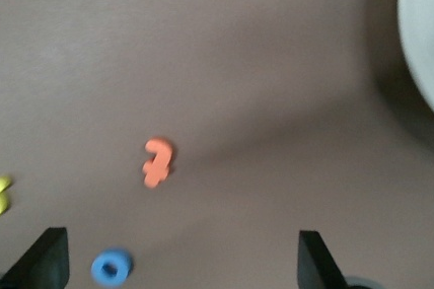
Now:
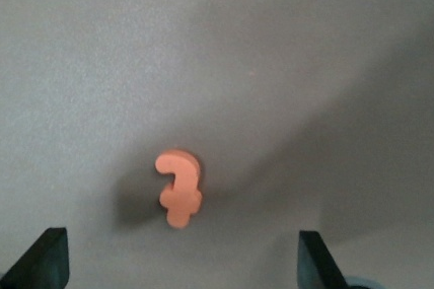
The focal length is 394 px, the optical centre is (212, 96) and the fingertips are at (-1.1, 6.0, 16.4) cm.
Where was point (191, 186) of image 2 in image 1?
[165, 163]
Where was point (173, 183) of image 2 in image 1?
[153, 160]
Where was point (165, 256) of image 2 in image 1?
[136, 203]
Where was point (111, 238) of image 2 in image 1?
[101, 187]
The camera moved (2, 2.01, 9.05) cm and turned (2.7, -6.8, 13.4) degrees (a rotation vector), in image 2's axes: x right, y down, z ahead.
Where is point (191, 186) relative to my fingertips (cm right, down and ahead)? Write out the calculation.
Same point in image 1: (165, 163)
Lens distortion: small
Without the rotation = (165, 163) rotated by (-2.7, 6.8, -13.4) degrees = (230, 185)
Shift in x = 230 − 191 = 39 px
Pixels from centre = 230 − 212 = 18 px
Depth = (focal length × move right − pixels from centre × move ahead) ÷ shift = (394 × 2 − 18 × 9.05) ÷ 39 = (788 − 162.9) ÷ 39 = 625.1 ÷ 39 = 16.0 cm
Right of the camera = (x − centre x) × depth ÷ focal length = (191 − 212) × 16.0 ÷ 394 = -0.9 cm
Down from the camera = (y − centre y) × depth ÷ focal length = (186 − 96) × 16.0 ÷ 394 = 3.7 cm
From the fingertips = (right, down, depth) − fingertips = (-0.9, 3.7, 16.0) − (-1.1, 6.0, 16.4) = (0.2, -2.3, -0.4) cm
Between the fingers? no
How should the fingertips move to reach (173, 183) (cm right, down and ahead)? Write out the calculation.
Same point in image 1: (153, 160)
Lens distortion: small
Without the rotation = (153, 160) rotated by (-2.7, 6.8, -13.4) degrees = (218, 185)
Shift in x = 218 − 173 = 45 px
Pixels from centre = 218 − 212 = 6 px
Depth = (focal length × move right − pixels from centre × move ahead) ÷ shift = (394 × 2 − 6 × 9.05) ÷ 45 = (788 − 54.3) ÷ 45 = 733.7 ÷ 45 = 16.3 cm
Right of the camera = (x − centre x) × depth ÷ focal length = (173 − 212) × 16.3 ÷ 394 = -1.6 cm
Down from the camera = (y − centre y) × depth ÷ focal length = (183 − 96) × 16.3 ÷ 394 = 3.6 cm
From the fingertips = (right, down, depth) − fingertips = (-1.6, 3.6, 16.3) − (-1.1, 6.0, 16.4) = (-0.5, -2.4, -0.1) cm
Between the fingers? no
